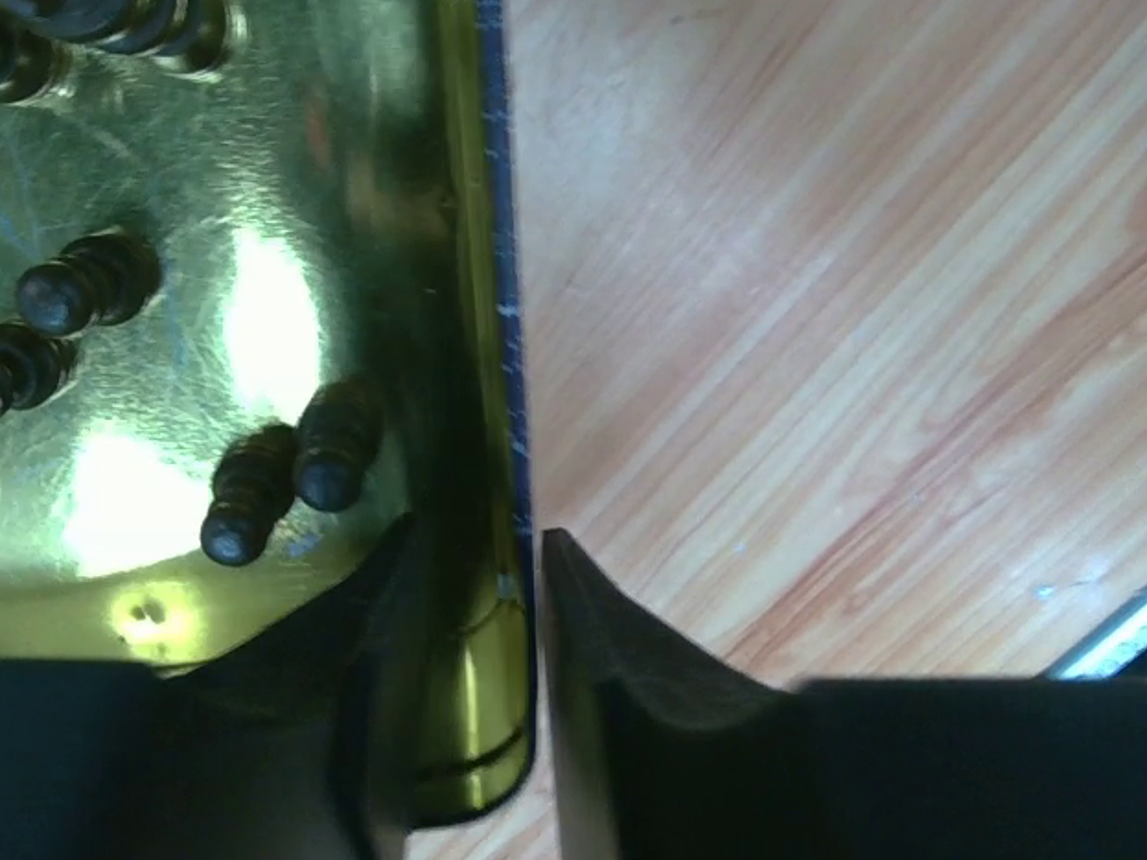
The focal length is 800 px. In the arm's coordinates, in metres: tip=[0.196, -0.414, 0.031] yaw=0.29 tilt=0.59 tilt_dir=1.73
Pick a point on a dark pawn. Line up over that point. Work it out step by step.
Dark pawn: pixel (10, 372)
Spot straight below the gripper: (482, 526)
Offset right in the image: about -0.080 m
Offset up in the image: about 0.031 m
Image right, in the arm's axes = (cos(yaw), sin(yaw)) = (cos(0.29), sin(0.29)) = (0.958, 0.286)
Image up, in the arm's axes = (-sin(yaw), cos(yaw)) = (-0.286, 0.958)
Move = offset right * image right + offset up * image up = -0.080 * (0.958, 0.286) + 0.031 * (-0.286, 0.958) = (-0.086, 0.007) m
Target = tip + move = (0.196, -0.414) + (-0.086, 0.007) = (0.110, -0.407) m
Distance to move = sqrt((-0.086)^2 + 0.007^2) = 0.086 m
Lined up before moving (within 0.02 m)? 0.086 >= 0.02, so no
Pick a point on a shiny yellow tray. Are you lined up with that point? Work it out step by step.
Shiny yellow tray: pixel (297, 170)
Spot straight below the gripper: (482, 526)
Offset right in the image: about -0.033 m
Offset up in the image: about 0.065 m
Image right, in the arm's axes = (cos(yaw), sin(yaw)) = (cos(0.29), sin(0.29)) = (0.958, 0.286)
Image up, in the arm's axes = (-sin(yaw), cos(yaw)) = (-0.286, 0.958)
Move = offset right * image right + offset up * image up = -0.033 * (0.958, 0.286) + 0.065 * (-0.286, 0.958) = (-0.050, 0.053) m
Target = tip + move = (0.196, -0.414) + (-0.050, 0.053) = (0.146, -0.361) m
Distance to move = sqrt((-0.050)^2 + 0.053^2) = 0.073 m
Lined up (within 0.02 m)? 0.073 >= 0.02, so no
